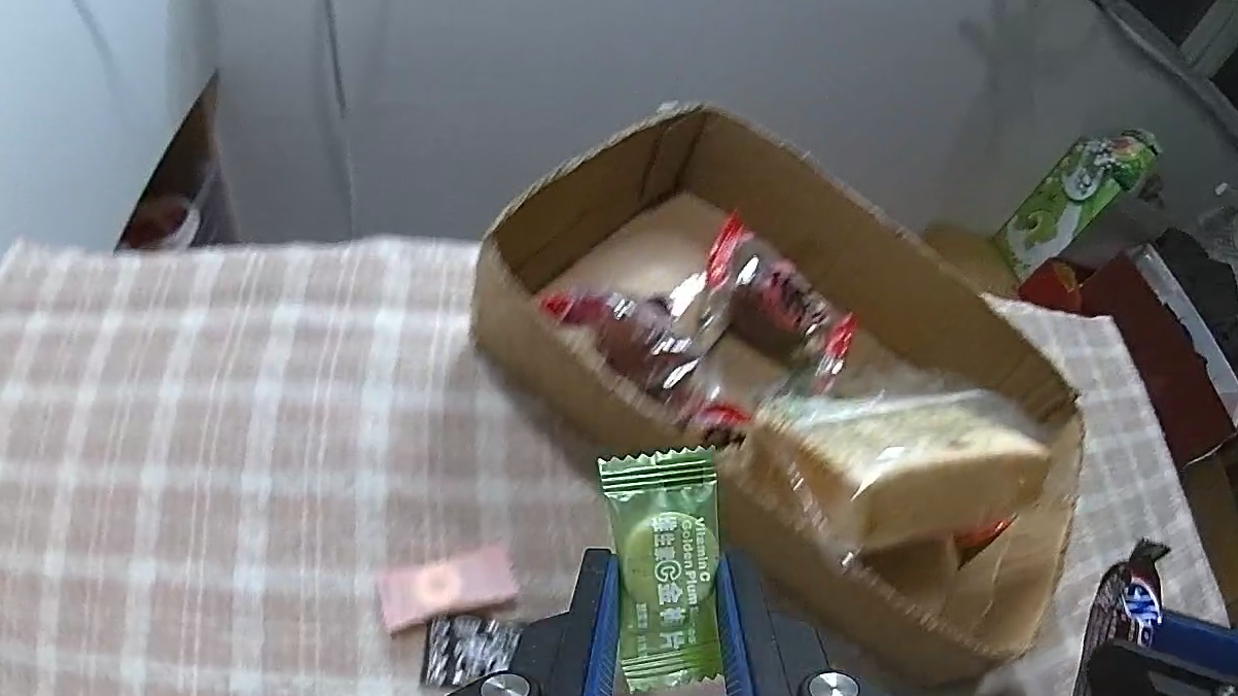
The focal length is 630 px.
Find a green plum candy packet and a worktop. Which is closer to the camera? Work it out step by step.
Green plum candy packet: at (660, 564), depth ≈ 11.7 cm
Worktop: at (167, 442), depth ≈ 19.7 cm
Compare the depths: 11.7 < 19.7
Closer: green plum candy packet
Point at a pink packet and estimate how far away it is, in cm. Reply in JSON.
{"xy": [444, 585], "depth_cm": 20.5}
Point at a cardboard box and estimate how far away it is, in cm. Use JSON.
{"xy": [895, 236], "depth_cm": 29.7}
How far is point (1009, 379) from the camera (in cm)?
30.3
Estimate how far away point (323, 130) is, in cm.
59.0
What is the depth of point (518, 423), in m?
0.253
